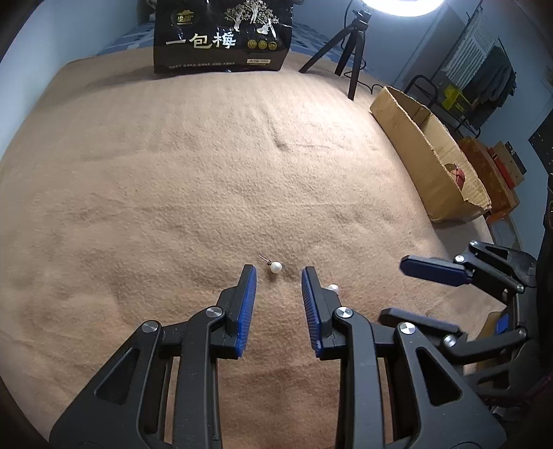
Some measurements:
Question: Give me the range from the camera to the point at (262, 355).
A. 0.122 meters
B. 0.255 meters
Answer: A

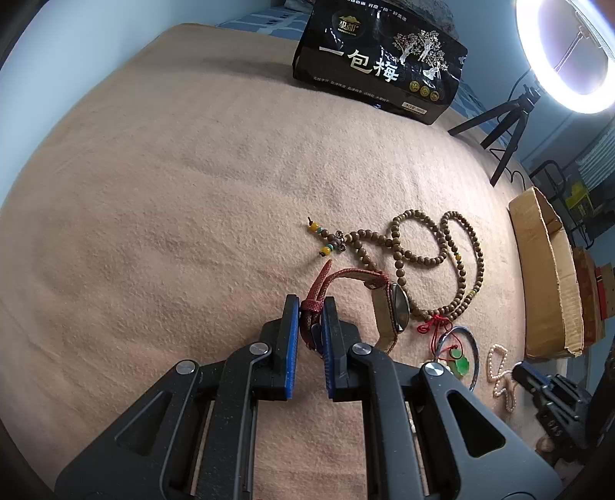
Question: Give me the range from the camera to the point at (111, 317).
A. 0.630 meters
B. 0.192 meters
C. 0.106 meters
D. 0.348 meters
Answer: C

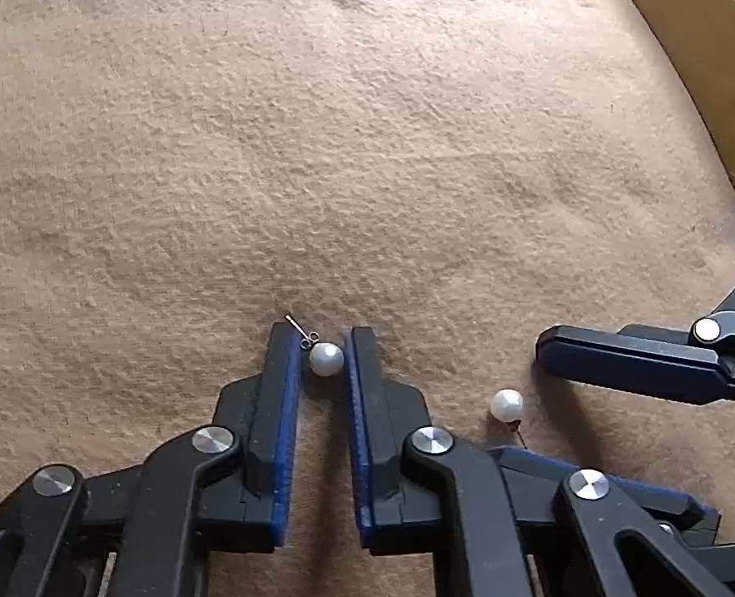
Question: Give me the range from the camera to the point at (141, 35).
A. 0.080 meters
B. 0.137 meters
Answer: B

